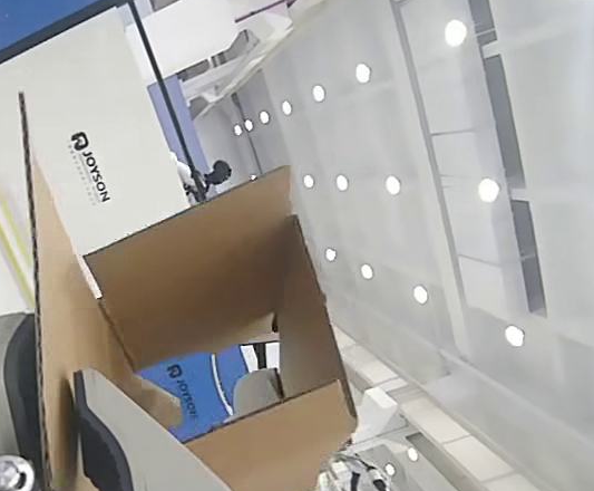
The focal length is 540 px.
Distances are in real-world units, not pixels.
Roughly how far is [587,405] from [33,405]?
20.528ft

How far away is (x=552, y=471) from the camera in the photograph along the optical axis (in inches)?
240.19

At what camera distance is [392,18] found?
6.236 metres

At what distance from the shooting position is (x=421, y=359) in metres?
7.383

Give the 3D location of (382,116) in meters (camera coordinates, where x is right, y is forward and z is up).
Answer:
(0.862, 6.809, 1.354)

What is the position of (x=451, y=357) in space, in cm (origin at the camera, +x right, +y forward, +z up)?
(179.8, 703.3, -133.8)

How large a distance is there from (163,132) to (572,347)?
14.177 feet

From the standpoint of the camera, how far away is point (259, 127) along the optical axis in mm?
8170

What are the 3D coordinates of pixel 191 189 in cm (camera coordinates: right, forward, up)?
(-58.9, 318.8, 33.5)

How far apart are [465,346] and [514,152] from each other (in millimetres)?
2255

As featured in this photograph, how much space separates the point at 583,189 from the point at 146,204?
3589mm

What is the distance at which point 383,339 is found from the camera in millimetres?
7876

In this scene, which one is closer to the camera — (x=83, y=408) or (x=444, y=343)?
(x=83, y=408)

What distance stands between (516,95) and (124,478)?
5.681 m

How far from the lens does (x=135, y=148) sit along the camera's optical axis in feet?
9.857

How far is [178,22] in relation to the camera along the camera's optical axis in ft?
18.857

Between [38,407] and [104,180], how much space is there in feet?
10.119

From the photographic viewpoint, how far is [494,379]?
21.512ft

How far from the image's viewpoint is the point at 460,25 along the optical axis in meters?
5.653
